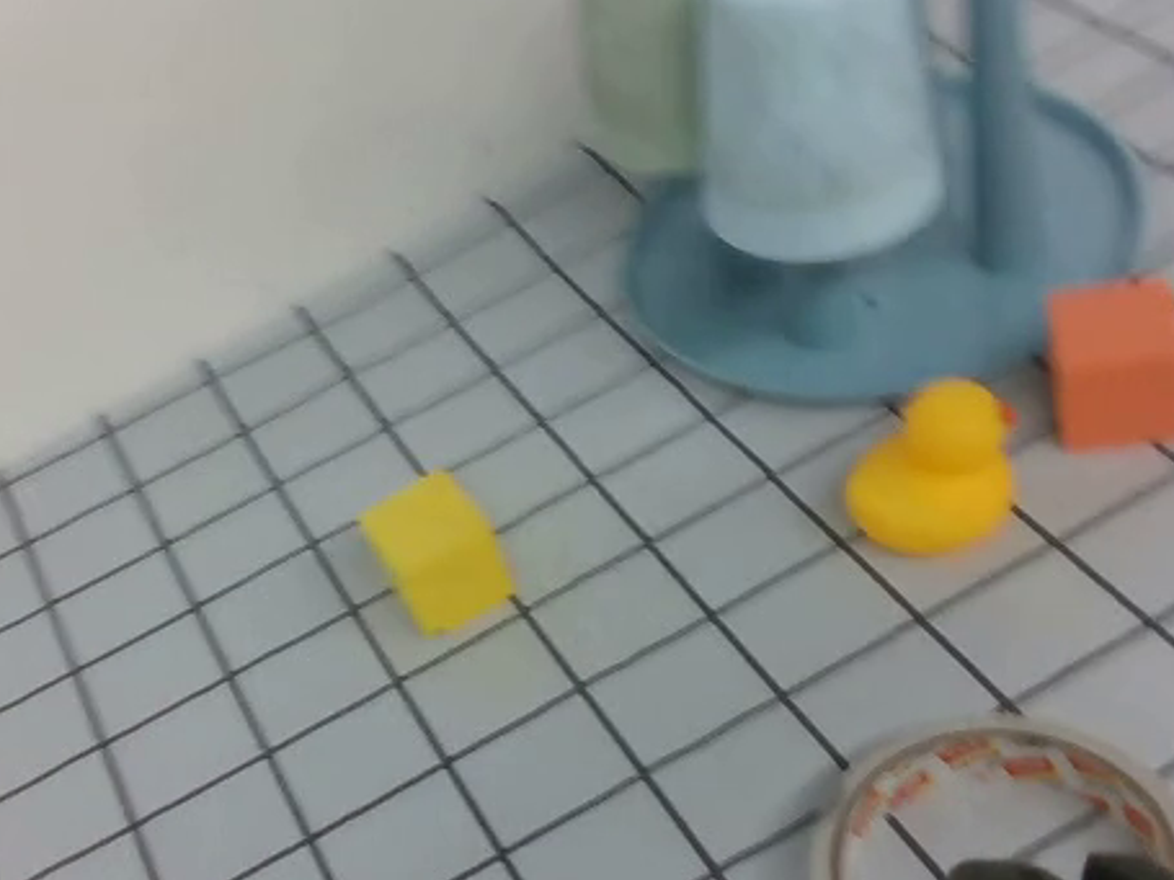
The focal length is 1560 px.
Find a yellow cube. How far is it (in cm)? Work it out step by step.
Location: (434, 538)
Edges: (403, 488), (477, 616)
Apparent size = √((477 - 403)² + (616 - 488)²) = 148 px
Physical size ≈ 5.0 cm
Distance = focal length × physical size / apparent size = 1560 × 5.0 / 148 = 52.7 cm
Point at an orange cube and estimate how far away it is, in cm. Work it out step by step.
Location: (1115, 331)
Edges: (1113, 283), (1128, 442)
Apparent size = √((1128 - 1113)² + (442 - 283)²) = 160 px
Physical size ≈ 5.1 cm
Distance = focal length × physical size / apparent size = 1560 × 5.1 / 160 = 49.7 cm
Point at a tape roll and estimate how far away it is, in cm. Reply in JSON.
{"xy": [989, 749], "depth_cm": 43.2}
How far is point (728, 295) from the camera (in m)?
0.614
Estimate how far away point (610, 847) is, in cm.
45.6
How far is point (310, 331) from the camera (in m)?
0.677
